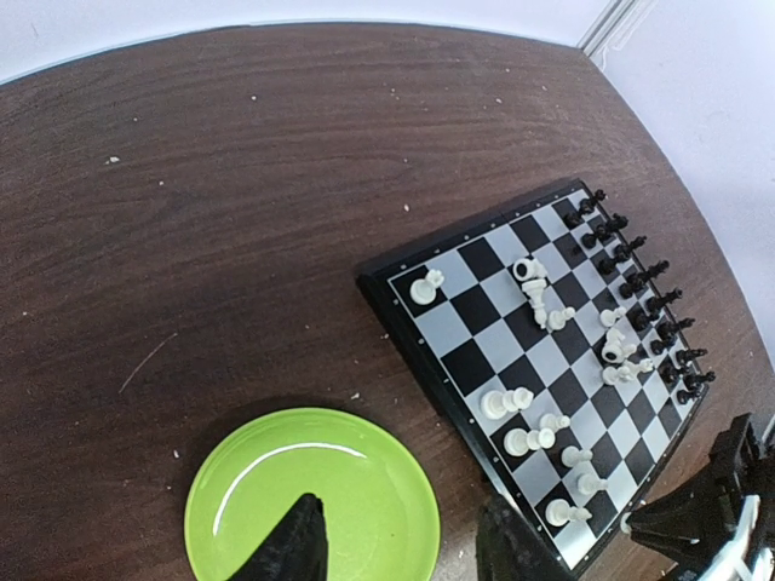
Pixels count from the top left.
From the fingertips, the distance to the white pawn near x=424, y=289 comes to 199 millimetres.
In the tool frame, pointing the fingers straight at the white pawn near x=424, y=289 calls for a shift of 15 millimetres right and 22 millimetres down.
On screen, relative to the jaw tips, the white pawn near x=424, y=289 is higher.
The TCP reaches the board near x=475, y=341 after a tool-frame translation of 51 millimetres right, 56 millimetres down and 184 millimetres forward.
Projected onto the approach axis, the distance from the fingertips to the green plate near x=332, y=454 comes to 113 millimetres.
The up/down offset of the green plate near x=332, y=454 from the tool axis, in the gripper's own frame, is 95 millimetres down.
